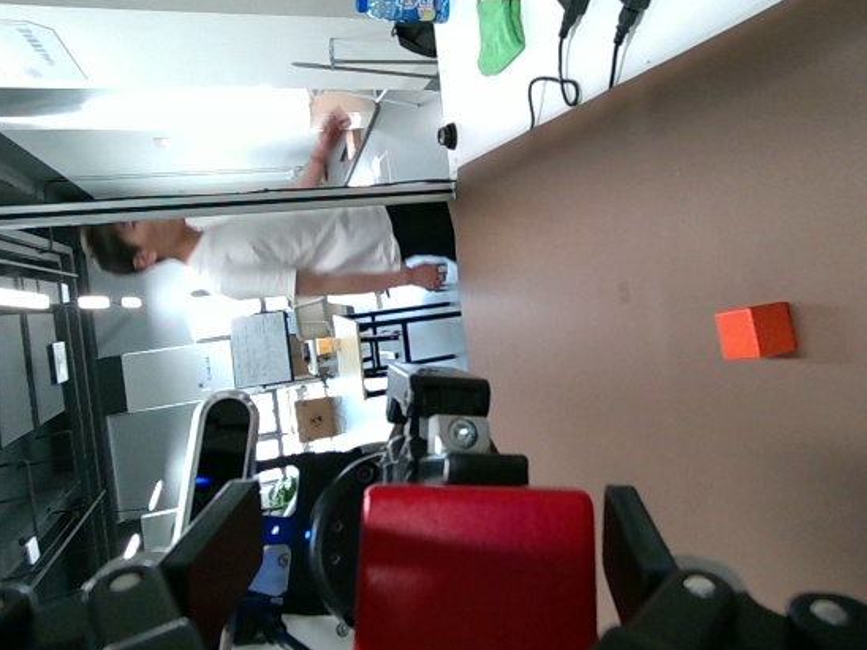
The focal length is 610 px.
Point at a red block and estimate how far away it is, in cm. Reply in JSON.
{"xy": [757, 331], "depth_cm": 57.6}
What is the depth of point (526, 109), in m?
1.073
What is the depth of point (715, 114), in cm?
65.3
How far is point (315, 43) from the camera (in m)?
2.714
